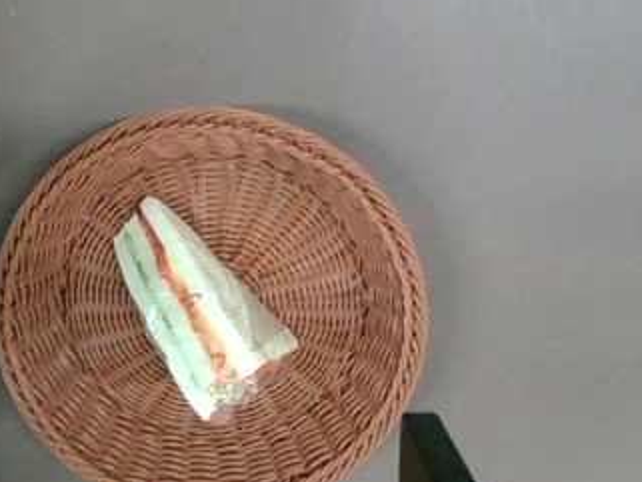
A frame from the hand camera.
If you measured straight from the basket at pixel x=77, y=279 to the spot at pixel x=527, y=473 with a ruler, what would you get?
In the real scene, the basket at pixel x=77, y=279 and the spot at pixel x=527, y=473 are separated by 37.6 cm, point to point.
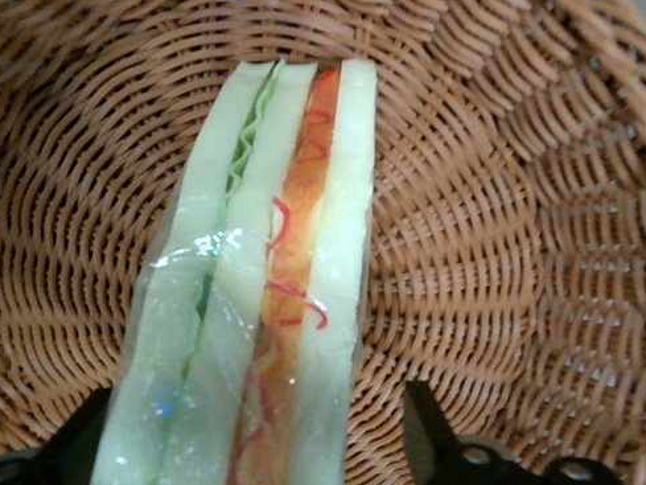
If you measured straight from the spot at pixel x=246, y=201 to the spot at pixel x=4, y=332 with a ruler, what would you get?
In the real scene, the spot at pixel x=246, y=201 and the spot at pixel x=4, y=332 are separated by 14.1 cm, point to point.
